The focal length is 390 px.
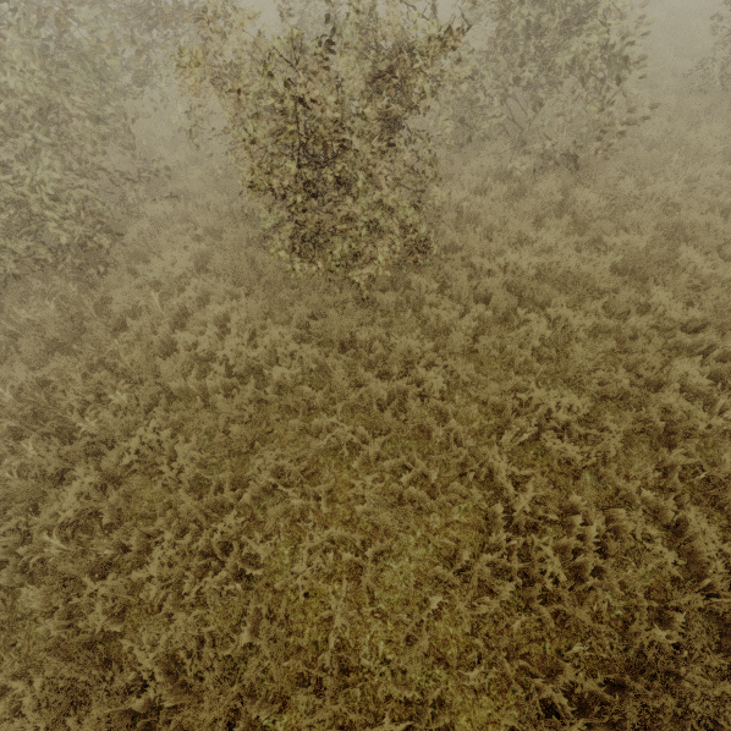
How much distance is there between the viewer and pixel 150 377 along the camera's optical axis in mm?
5647

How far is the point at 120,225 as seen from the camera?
300 inches

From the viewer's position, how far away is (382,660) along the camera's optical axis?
4.06 metres

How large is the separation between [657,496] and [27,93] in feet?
33.6

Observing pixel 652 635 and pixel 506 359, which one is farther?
pixel 506 359

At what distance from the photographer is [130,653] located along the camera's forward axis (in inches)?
161

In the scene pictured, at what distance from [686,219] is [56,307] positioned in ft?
35.4

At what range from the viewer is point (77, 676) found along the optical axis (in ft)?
12.0

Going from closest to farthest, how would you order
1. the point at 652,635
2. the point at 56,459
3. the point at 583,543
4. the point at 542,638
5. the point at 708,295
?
the point at 652,635, the point at 542,638, the point at 583,543, the point at 56,459, the point at 708,295

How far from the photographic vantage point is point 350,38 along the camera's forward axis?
13.3 feet

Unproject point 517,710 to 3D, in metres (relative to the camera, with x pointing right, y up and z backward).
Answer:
(1.45, -3.31, -3.81)

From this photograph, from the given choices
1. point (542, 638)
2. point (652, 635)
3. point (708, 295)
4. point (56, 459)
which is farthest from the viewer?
point (708, 295)

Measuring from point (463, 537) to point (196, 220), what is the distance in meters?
7.35

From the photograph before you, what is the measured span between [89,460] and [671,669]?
6.78 meters

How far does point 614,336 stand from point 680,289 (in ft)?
4.06

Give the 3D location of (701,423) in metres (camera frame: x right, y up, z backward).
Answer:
(3.93, -0.68, -4.69)

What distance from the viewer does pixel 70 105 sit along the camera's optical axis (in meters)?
6.07

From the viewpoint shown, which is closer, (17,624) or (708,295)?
(17,624)

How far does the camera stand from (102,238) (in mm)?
6379

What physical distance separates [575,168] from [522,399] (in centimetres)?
558

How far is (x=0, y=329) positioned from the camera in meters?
6.34

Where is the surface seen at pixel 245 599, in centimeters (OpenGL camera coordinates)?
(-132, -256, -426)

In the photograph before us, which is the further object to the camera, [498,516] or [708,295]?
[708,295]
